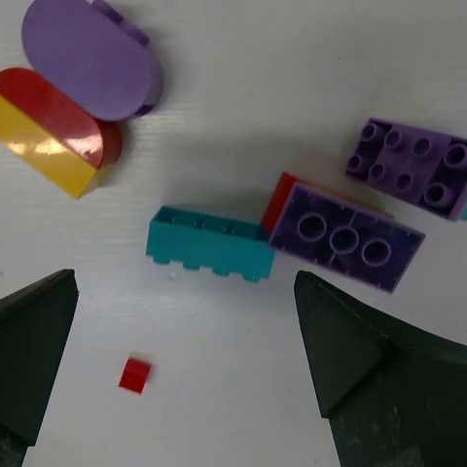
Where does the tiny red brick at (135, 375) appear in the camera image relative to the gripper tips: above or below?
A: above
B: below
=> B
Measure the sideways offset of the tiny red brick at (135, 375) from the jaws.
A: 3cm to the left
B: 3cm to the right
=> A
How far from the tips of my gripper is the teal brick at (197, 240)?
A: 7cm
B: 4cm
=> B
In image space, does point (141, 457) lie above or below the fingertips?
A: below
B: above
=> A
